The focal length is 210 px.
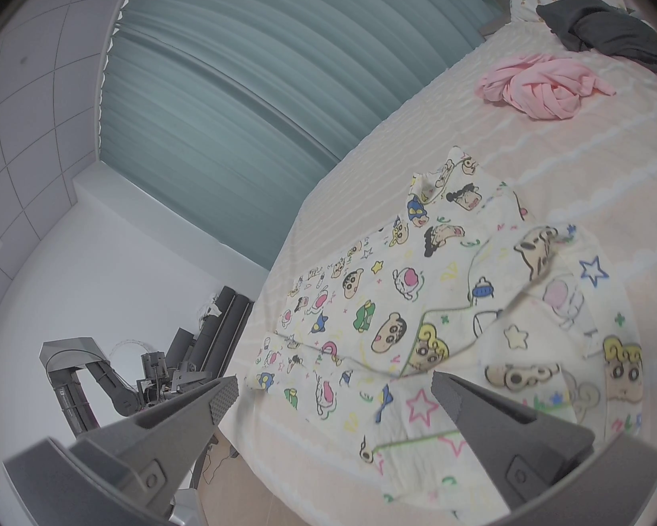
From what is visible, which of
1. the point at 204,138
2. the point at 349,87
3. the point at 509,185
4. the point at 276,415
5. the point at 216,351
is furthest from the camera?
the point at 216,351

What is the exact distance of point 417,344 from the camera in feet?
0.526

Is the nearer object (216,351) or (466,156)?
(466,156)

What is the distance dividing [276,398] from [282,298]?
1.067ft

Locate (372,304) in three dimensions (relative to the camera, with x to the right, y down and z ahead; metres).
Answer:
(0.062, 0.057, 0.280)

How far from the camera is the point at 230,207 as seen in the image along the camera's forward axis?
1.898m

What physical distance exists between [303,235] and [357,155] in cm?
48.9

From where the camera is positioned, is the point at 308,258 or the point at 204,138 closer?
the point at 308,258

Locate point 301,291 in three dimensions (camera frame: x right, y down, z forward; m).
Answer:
(-0.070, 0.073, 0.526)

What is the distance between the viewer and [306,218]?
1035 millimetres

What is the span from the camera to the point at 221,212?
1.952 metres

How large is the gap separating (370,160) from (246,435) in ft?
2.929

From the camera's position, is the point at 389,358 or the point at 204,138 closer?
the point at 389,358

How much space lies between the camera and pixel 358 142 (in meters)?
1.293

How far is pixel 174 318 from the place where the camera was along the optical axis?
181.6 cm

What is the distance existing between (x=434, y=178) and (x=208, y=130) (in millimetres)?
1782

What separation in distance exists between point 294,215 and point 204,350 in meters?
1.535

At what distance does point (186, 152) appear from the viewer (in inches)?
59.03

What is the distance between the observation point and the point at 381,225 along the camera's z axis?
1.285ft

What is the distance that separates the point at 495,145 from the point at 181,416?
1.399 ft

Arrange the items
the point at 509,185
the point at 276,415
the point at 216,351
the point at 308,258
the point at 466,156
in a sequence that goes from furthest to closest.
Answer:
1. the point at 216,351
2. the point at 308,258
3. the point at 276,415
4. the point at 466,156
5. the point at 509,185

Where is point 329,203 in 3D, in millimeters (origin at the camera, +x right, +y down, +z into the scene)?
(3, -245, 836)

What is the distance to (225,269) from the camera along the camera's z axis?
222.0cm
